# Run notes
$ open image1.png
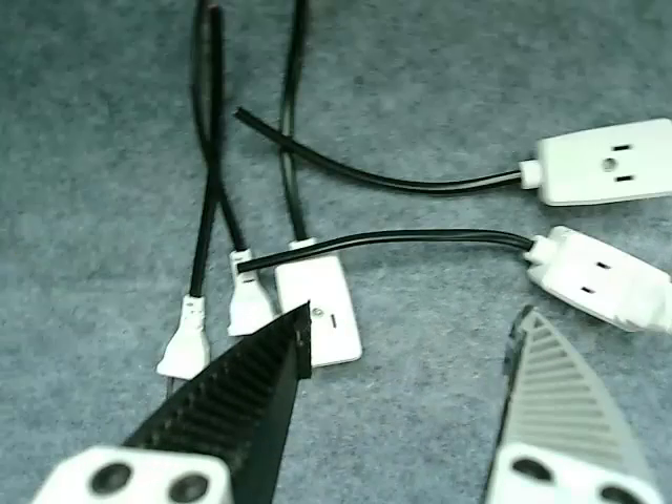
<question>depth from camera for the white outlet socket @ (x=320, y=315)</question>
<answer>20.3 cm</answer>
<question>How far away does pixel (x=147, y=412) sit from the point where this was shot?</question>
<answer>23.9 cm</answer>
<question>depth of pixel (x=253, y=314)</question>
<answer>21.3 cm</answer>
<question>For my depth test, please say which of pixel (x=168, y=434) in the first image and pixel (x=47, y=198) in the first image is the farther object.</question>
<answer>pixel (x=47, y=198) in the first image</answer>
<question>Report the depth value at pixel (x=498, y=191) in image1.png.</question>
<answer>20.9 cm</answer>
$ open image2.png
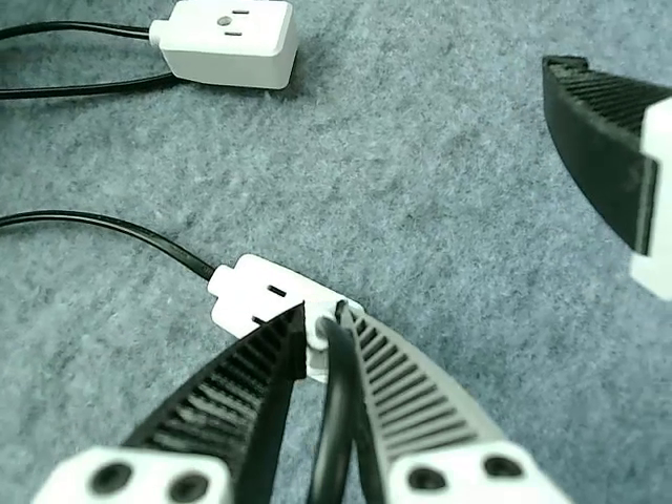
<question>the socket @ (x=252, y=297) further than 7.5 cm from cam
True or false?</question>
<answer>true</answer>
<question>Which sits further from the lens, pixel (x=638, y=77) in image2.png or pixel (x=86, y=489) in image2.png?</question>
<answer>pixel (x=638, y=77) in image2.png</answer>
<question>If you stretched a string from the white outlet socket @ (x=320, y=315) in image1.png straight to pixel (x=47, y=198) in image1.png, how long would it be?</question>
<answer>13.5 cm</answer>
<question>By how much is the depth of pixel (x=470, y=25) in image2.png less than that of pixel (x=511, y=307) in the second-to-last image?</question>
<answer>5.6 cm</answer>
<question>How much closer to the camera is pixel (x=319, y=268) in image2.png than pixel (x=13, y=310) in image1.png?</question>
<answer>6.8 cm</answer>
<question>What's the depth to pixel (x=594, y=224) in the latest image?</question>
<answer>15.6 cm</answer>
